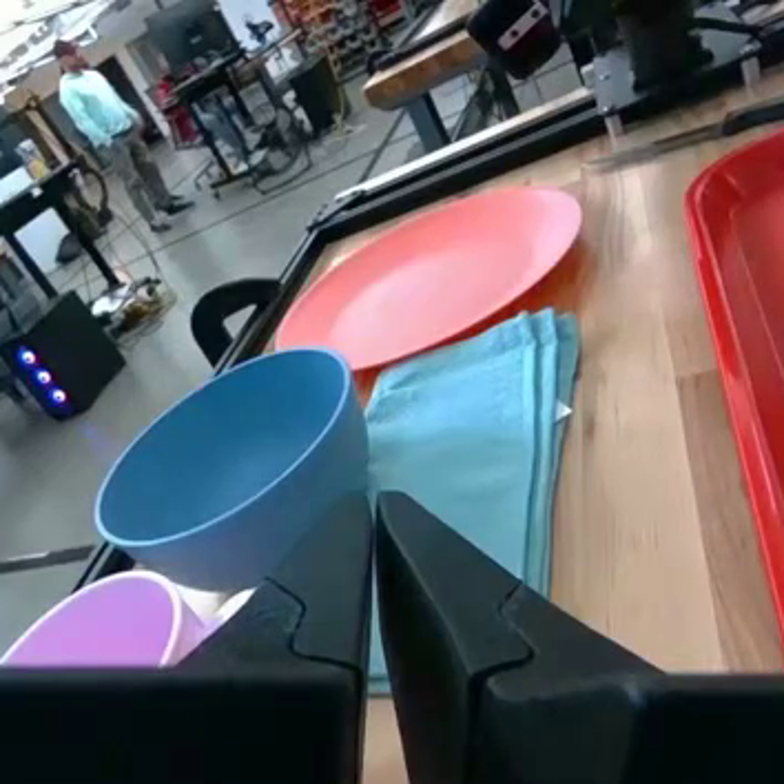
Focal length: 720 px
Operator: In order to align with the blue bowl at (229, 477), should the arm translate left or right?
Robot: left
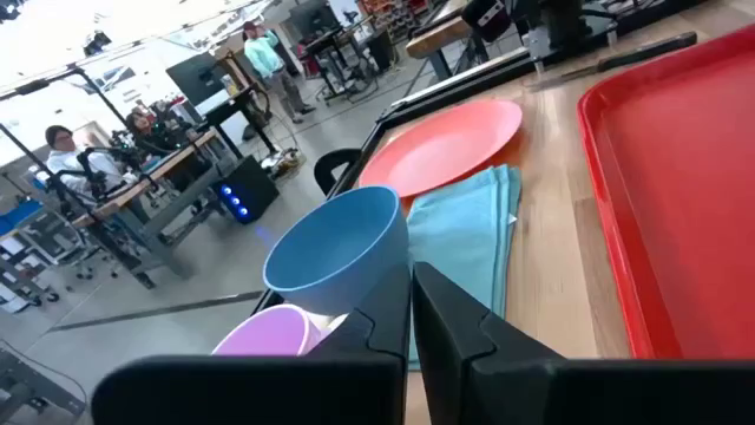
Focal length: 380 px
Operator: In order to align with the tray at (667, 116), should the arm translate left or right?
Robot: right
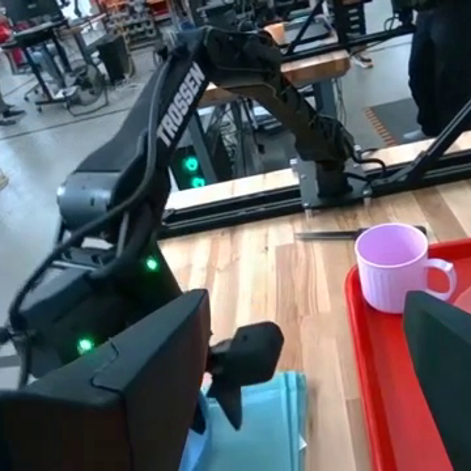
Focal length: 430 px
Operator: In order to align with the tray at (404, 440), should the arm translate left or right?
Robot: right
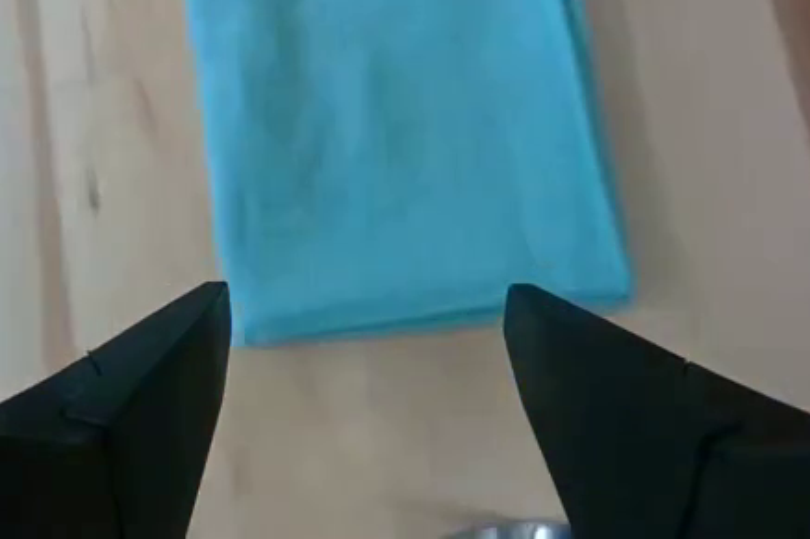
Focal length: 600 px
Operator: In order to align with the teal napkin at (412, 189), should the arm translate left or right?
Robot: right
